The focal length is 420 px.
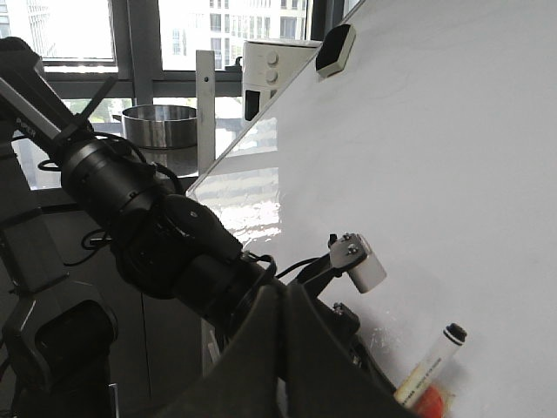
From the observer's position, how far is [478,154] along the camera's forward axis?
0.44 metres

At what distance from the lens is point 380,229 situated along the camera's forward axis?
48.1 centimetres

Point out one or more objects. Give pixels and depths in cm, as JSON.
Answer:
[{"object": "black block", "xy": [335, 49], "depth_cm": 80.4}, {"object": "metal pot", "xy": [162, 123], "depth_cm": 108.1}]

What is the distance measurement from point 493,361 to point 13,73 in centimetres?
42.8

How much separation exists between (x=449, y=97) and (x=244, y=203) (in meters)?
0.37

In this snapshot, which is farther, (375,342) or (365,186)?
(365,186)

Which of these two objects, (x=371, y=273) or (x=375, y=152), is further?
(x=375, y=152)

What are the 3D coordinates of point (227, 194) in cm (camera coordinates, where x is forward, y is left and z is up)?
(80.9, 10.3, 1.0)

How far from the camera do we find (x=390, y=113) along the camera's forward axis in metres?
0.59

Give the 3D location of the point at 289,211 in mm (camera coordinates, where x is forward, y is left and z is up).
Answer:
(632, -11, -17)

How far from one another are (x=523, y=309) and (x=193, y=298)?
0.829 ft

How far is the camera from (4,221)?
1.328ft

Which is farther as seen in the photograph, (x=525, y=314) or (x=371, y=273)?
(x=525, y=314)

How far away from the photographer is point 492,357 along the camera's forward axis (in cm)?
32.9

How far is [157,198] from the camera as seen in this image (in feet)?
1.01

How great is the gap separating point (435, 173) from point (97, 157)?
342mm

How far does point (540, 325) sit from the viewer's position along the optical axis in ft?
1.05

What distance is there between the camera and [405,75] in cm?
61.5
